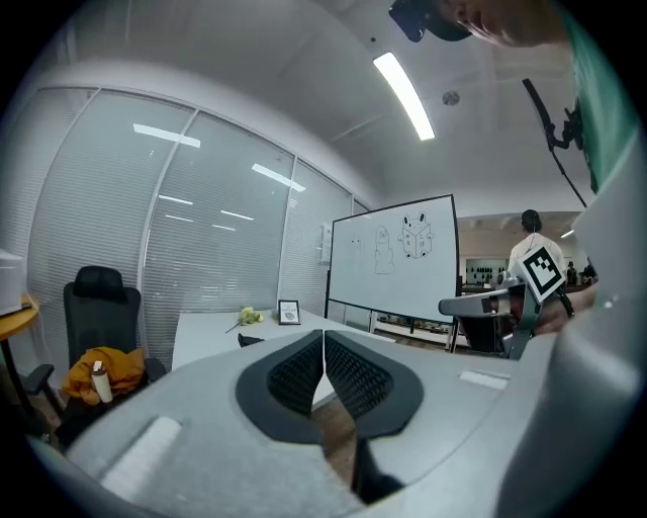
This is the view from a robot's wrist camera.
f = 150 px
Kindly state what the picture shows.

The picture shows a fisheye view, taken from a gripper, of an office-like room with a whiteboard, a white table, a black chair and people on the right-hand side.

camera-to-spot at (302, 165) minus camera-to-spot at (239, 305), in m?

0.54 m

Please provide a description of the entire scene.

The photograph shows an office-like room through a fisheye lens, with the dark jaws of a gripper in the foreground. Glass partitions with blinds line the left side, near a black office chair holding an orange garment and a bottle, while a whiteboard with drawings stands beyond a white table. A person in a green top leans in at the upper right, and another person is visible from behind in the background.

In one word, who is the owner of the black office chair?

Unknown

